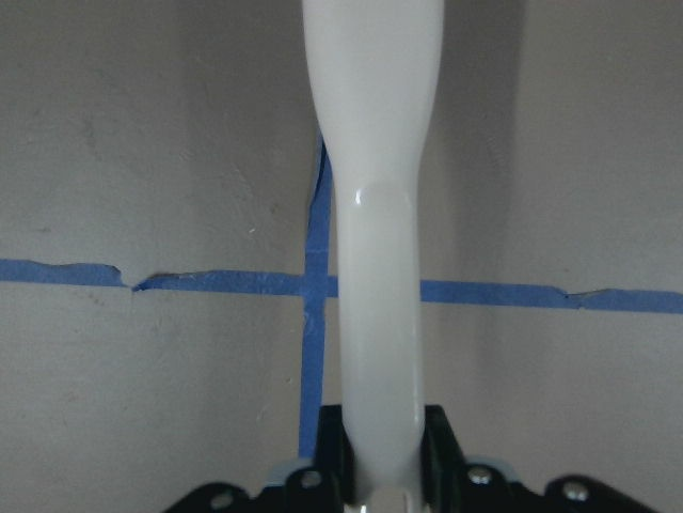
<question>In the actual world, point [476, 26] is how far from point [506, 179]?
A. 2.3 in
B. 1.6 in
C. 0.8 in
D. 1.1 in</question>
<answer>A.</answer>
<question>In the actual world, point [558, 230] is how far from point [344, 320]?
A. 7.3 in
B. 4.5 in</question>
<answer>B.</answer>
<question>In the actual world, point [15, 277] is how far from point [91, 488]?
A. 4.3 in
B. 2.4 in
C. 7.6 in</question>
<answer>A.</answer>
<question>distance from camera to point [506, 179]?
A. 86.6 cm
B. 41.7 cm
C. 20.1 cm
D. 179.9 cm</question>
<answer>C.</answer>
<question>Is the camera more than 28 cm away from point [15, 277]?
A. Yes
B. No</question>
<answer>B.</answer>
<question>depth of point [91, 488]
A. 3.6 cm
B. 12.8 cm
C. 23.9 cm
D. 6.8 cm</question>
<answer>C.</answer>
